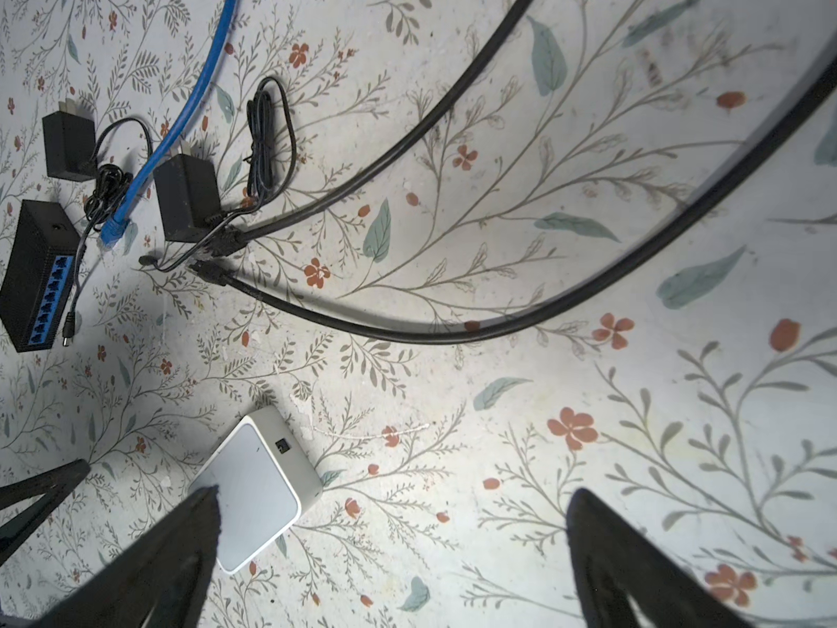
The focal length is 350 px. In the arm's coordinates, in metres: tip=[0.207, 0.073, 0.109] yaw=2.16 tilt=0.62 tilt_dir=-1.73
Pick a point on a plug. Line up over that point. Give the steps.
Plug: at (68, 129)
Going straight down, the gripper lands at: (479, 398)
Error right in the picture ≈ -0.353 m
Error up in the picture ≈ 0.182 m
Picture right, in the arm's axes = (cos(yaw), sin(yaw)) = (cos(2.16), sin(2.16)) = (-0.556, 0.831)
Picture up, in the arm's axes = (-sin(yaw), cos(yaw)) = (-0.831, -0.556)
Move = error right × picture right + error up × picture up = -0.353 × (-0.556, 0.831) + 0.182 × (-0.831, -0.556) = (0.045, -0.395) m
Goal = tip + move = (0.207, 0.073) + (0.045, -0.395) = (0.252, -0.322) m
Distance to move = √(0.045² + (-0.395)²) = 0.398 m
Lined up before moving (within 0.02 m)? 0.398 ≥ 0.02, so no
